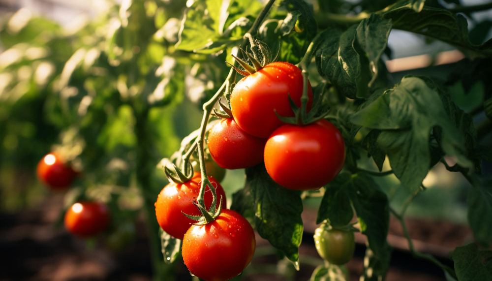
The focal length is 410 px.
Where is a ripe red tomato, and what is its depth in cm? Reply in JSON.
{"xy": [267, 97], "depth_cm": 34.3}
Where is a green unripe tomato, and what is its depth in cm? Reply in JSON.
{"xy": [334, 245], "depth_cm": 45.4}
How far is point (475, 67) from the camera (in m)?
0.503
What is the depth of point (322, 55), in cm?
37.1
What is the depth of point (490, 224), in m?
0.327
